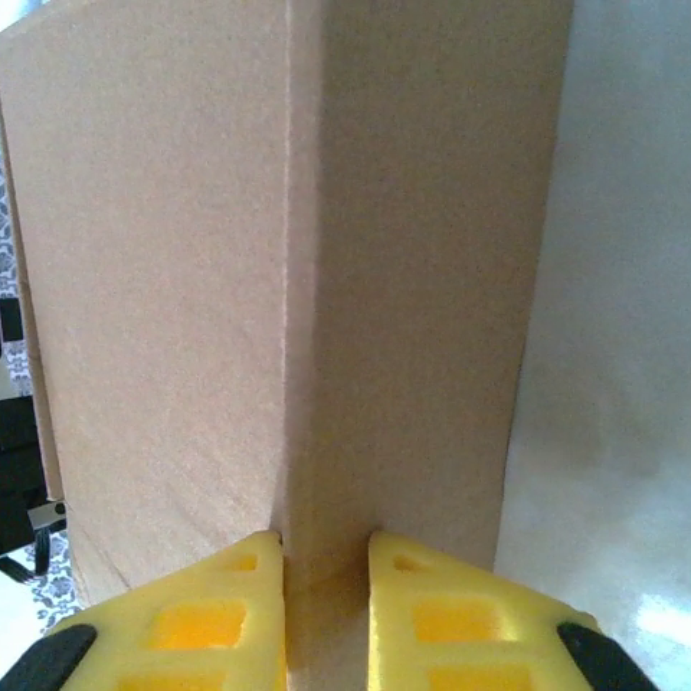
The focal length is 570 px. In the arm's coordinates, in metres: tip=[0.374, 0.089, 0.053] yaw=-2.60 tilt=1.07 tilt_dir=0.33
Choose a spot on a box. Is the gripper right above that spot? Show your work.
Box: pixel (278, 202)
Spot straight below the gripper: (458, 517)
Error right in the image ≈ 0.002 m
Error up in the image ≈ 0.058 m
Image right, in the arm's axes = (cos(yaw), sin(yaw)) = (cos(-2.60), sin(-2.60)) = (-0.857, -0.516)
Image up, in the arm's axes = (-sin(yaw), cos(yaw)) = (0.516, -0.857)
Move = error right × image right + error up × image up = 0.002 × (-0.857, -0.516) + 0.058 × (0.516, -0.857) = (0.028, -0.051) m
Goal = tip + move = (0.374, 0.089) + (0.028, -0.051) = (0.402, 0.038) m
Length of the move = √(0.028² + (-0.051)²) = 0.058 m
Lined up (within 0.02 m)? 0.058 ≥ 0.02, so no
